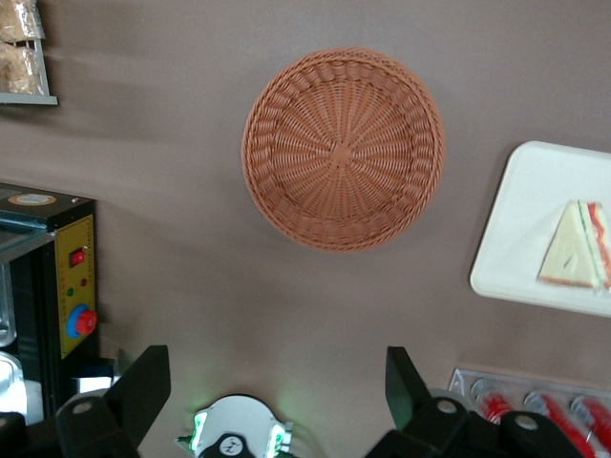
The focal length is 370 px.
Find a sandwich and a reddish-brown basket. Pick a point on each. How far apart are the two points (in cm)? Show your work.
Sandwich: pixel (576, 258), depth ≈ 56.2 cm
Reddish-brown basket: pixel (344, 148), depth ≈ 57.4 cm
Offset across the image ≈ 39.2 cm
Depth offset = 57.4 - 56.2 = 1.2 cm
Total distance = √(offset across the image² + depth offset²) = √(39.2² + 1.2²) = 39.2 cm
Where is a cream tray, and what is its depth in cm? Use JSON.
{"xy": [535, 219], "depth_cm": 60.8}
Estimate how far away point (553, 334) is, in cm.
67.4
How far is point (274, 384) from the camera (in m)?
0.741
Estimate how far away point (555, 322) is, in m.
0.667
